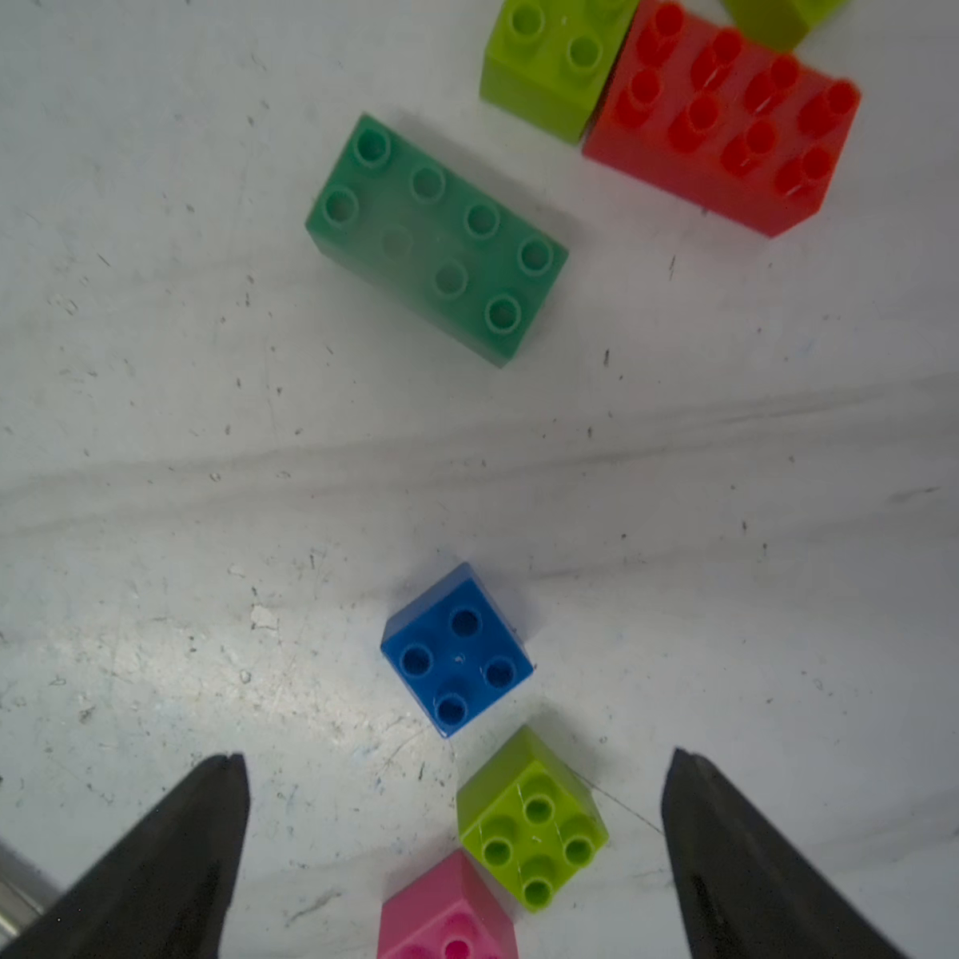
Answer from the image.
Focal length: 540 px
In the camera image, is it false that the red brick located at x=725, y=117 isn't on the dark green brick located at x=433, y=237's right?

yes

In a mirror-image copy of the picture, is the pink brick located at x=445, y=913 farther right than the red brick located at x=725, y=117?

yes

